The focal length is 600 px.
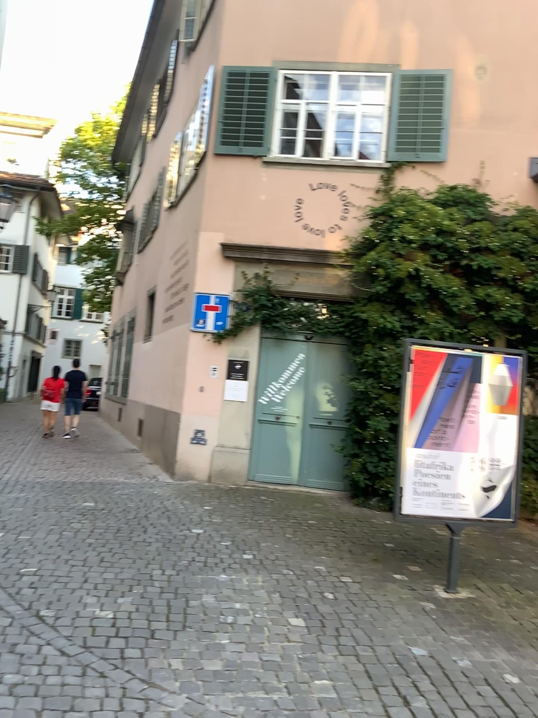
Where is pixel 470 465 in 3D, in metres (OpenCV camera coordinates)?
(1.60, 0.90, 4.70)

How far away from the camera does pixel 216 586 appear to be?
416 cm

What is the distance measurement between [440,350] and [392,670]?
7.91 ft

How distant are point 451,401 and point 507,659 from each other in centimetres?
187

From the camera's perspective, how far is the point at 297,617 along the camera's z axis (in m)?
3.78

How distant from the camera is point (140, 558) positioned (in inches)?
179

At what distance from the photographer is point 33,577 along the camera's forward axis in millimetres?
3957

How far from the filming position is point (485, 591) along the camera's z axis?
15.0 feet

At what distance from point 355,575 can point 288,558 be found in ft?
1.88

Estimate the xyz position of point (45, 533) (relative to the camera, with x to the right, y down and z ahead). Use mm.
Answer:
(-1825, 1485, 4879)

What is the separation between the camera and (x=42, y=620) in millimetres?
3379

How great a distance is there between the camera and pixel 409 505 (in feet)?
15.2

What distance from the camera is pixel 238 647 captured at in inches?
129

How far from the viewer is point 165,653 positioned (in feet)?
10.3

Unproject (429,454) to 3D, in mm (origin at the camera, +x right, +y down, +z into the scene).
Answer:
(1264, 810, 4691)
